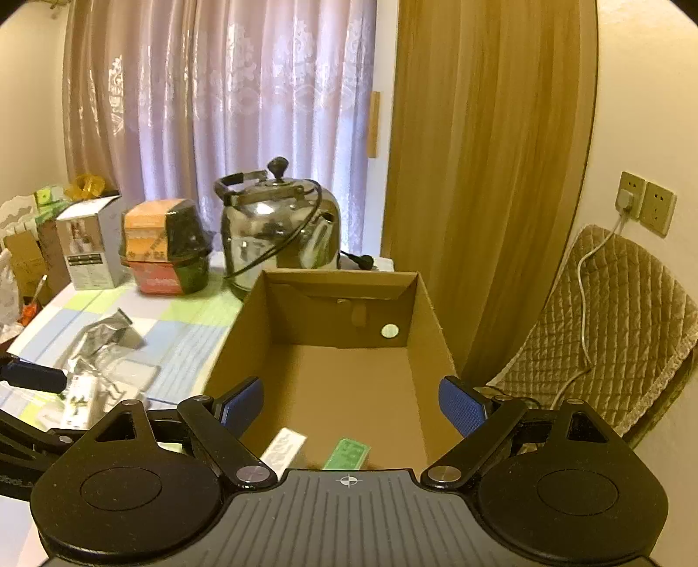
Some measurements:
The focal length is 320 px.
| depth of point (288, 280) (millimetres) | 429 |
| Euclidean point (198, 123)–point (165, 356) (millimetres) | 1321 |
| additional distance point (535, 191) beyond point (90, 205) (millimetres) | 125 |
